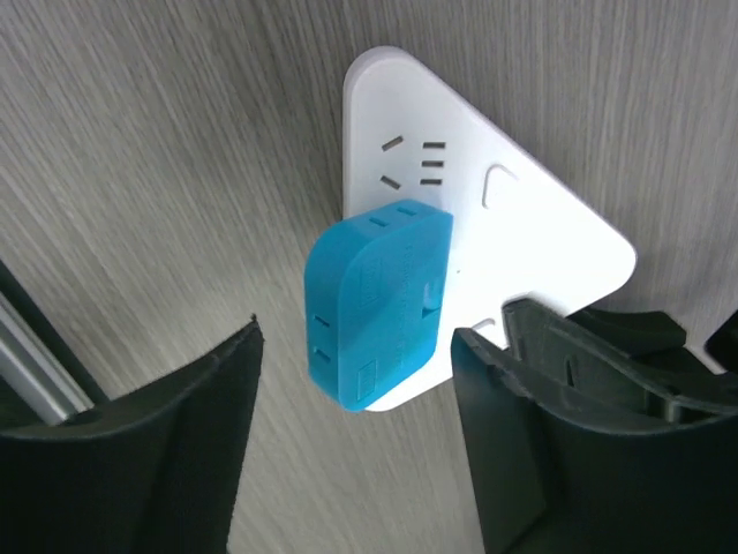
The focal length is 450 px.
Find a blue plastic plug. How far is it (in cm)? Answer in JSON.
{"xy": [375, 270], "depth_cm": 13.2}
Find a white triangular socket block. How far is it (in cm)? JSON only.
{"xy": [526, 239], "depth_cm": 16.9}
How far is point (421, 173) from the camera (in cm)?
15.0
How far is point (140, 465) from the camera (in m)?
0.066
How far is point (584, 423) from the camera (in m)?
0.068
